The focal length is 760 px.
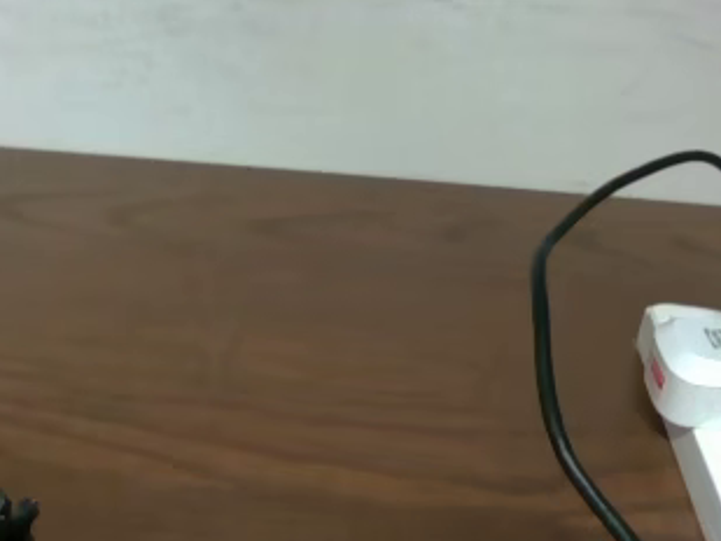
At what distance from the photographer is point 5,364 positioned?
0.39 meters

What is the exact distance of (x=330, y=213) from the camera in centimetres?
55.4

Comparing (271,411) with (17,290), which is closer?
(271,411)

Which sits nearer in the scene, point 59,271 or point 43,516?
point 43,516

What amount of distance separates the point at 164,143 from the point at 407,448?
374 millimetres

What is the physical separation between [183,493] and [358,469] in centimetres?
7.5

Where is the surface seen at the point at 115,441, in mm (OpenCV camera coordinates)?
(-111, 78, 348)

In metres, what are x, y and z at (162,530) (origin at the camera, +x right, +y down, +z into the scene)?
(-0.079, 0.105, 0.304)

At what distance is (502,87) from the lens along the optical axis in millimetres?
572

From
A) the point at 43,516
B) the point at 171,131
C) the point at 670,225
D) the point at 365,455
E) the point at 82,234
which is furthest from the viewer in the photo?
the point at 171,131

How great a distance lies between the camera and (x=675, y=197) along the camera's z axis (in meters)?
0.60

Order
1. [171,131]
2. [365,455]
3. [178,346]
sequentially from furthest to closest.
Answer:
[171,131] > [178,346] > [365,455]

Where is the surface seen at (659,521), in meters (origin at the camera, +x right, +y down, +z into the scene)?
(0.125, 0.105, 0.309)

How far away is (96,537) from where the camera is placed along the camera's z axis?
0.985 ft

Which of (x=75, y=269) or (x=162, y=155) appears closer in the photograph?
(x=75, y=269)

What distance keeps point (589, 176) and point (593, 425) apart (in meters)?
0.29

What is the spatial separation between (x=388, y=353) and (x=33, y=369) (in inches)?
7.20

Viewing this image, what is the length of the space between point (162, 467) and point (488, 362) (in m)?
0.17

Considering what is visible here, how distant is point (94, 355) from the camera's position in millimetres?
403

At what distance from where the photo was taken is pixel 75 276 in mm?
470

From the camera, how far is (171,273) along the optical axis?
0.48m

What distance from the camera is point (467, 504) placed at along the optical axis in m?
0.32

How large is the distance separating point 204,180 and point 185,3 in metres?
0.13
